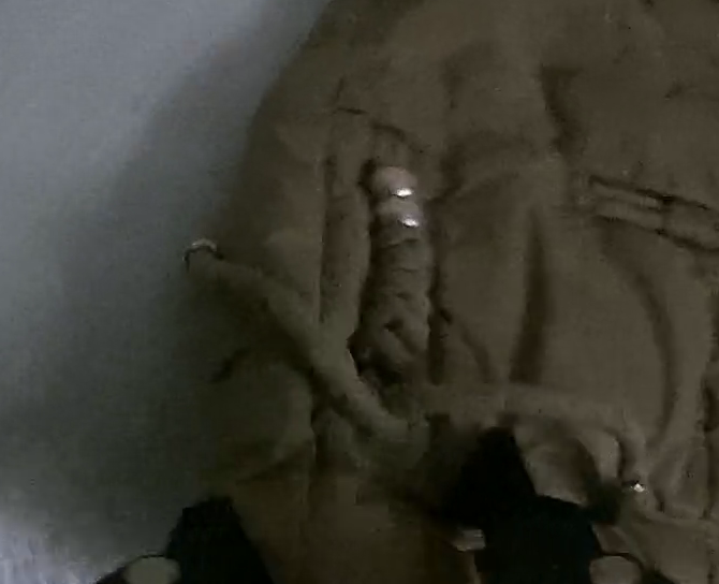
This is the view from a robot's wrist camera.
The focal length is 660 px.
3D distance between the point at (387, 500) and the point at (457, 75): 109 millimetres
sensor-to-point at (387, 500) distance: 115 millimetres
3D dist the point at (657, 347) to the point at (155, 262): 131 millimetres
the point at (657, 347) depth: 157 millimetres
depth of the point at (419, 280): 136 millimetres
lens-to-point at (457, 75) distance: 166 millimetres
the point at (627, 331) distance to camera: 154 millimetres
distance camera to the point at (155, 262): 164 millimetres
